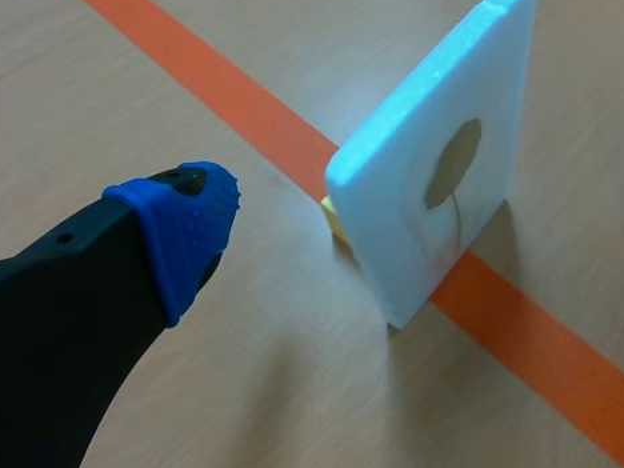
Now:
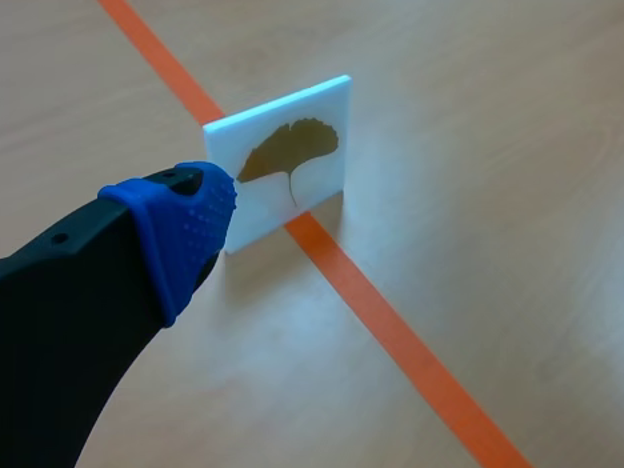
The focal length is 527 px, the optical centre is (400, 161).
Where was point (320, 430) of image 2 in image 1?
out of view
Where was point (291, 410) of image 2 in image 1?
out of view
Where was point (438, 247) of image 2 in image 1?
out of view
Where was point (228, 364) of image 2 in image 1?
out of view
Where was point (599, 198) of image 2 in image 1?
out of view
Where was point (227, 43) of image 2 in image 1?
out of view
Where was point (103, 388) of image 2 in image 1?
on the gripper
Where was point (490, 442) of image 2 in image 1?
out of view
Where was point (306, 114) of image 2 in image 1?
moved
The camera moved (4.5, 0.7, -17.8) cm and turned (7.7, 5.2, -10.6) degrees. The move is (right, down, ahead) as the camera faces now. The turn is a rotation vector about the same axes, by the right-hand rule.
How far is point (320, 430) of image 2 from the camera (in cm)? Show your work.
Match in image 1: out of view, so can't triangulate
Depth ≈ 26.0 cm
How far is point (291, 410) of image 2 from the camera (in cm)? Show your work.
Match in image 1: out of view, so can't triangulate
Depth ≈ 26.4 cm
